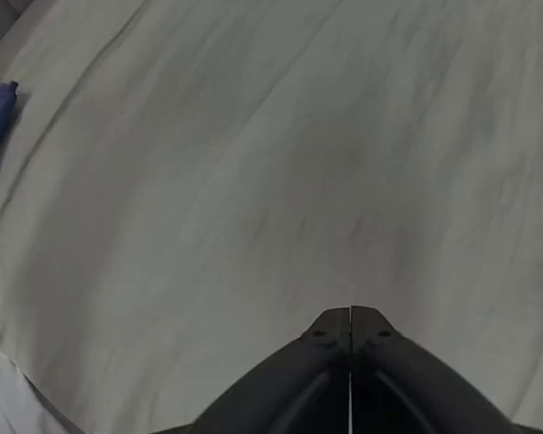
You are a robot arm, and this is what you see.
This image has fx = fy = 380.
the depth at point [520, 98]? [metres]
0.19 m
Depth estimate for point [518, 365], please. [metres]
0.15 m
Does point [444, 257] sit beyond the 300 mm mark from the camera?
no
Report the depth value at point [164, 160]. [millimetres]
280 mm
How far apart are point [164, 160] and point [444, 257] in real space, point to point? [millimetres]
207 mm
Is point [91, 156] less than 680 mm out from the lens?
yes
